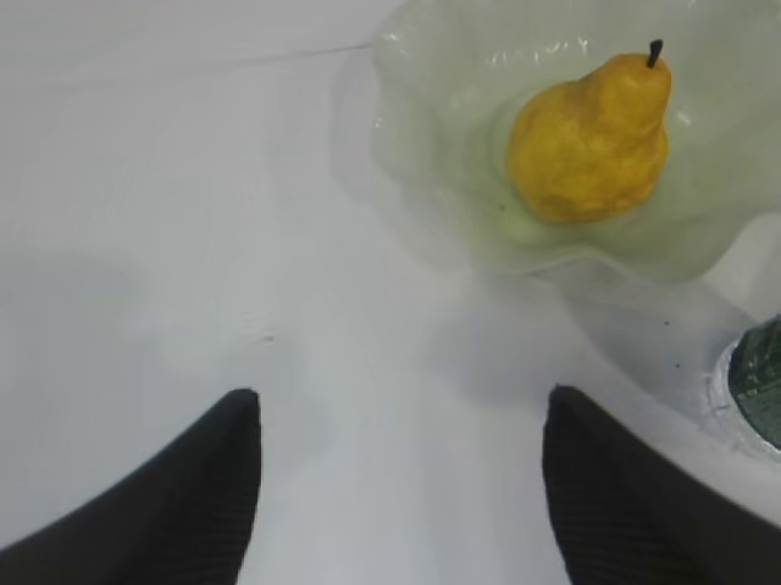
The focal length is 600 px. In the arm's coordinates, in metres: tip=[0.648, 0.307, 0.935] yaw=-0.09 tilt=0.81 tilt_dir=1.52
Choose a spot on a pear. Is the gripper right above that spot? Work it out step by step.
Pear: at (588, 140)
Going straight down, the gripper lands at: (414, 500)
Error right in the image ≈ 0.080 m
Error up in the image ≈ 0.147 m
Image right, in the arm's axes = (cos(yaw), sin(yaw)) = (cos(-0.09), sin(-0.09)) = (0.996, -0.090)
Image up, in the arm's axes = (-sin(yaw), cos(yaw)) = (0.090, 0.996)
Move = error right × image right + error up × image up = 0.080 × (0.996, -0.090) + 0.147 × (0.090, 0.996) = (0.093, 0.139) m
Target = tip + move = (0.648, 0.307) + (0.093, 0.139) = (0.741, 0.446) m
Length of the move = √(0.093² + 0.139²) = 0.167 m
Lined up (within 0.02 m)? 0.167 ≥ 0.02, so no
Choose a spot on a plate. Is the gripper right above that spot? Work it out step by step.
Plate: at (426, 184)
Going straight down, the gripper lands at: (414, 500)
Error right in the image ≈ 0.008 m
Error up in the image ≈ 0.138 m
Image right, in the arm's axes = (cos(yaw), sin(yaw)) = (cos(-0.09), sin(-0.09)) = (0.996, -0.090)
Image up, in the arm's axes = (-sin(yaw), cos(yaw)) = (0.090, 0.996)
Move = error right × image right + error up × image up = 0.008 × (0.996, -0.090) + 0.138 × (0.090, 0.996) = (0.020, 0.137) m
Target = tip + move = (0.648, 0.307) + (0.020, 0.137) = (0.668, 0.444) m
Length of the move = √(0.020² + 0.137²) = 0.138 m
Lined up (within 0.02 m)? 0.138 ≥ 0.02, so no
